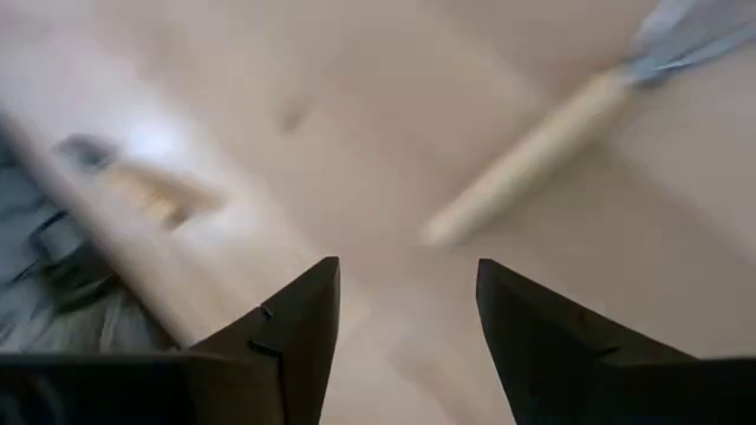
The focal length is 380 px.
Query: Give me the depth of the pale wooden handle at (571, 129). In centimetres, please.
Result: It's about 14.4 centimetres away.
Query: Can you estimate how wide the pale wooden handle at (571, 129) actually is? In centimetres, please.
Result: Maybe 1.7 centimetres.
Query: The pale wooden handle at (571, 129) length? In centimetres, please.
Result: Estimated 10.0 centimetres.
